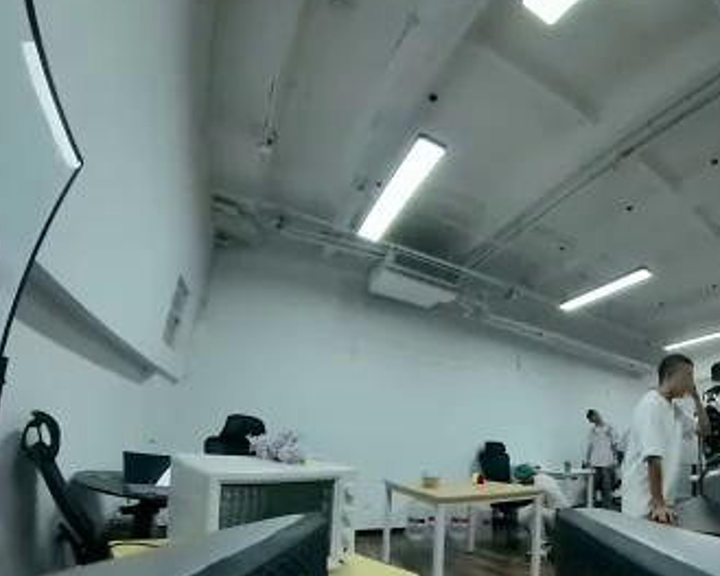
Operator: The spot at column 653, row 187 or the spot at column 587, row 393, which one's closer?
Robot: That's the spot at column 653, row 187.
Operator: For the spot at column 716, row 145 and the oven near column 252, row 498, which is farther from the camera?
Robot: My answer is the spot at column 716, row 145.
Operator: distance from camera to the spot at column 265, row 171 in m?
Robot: The spot at column 265, row 171 sits about 2.62 m away.
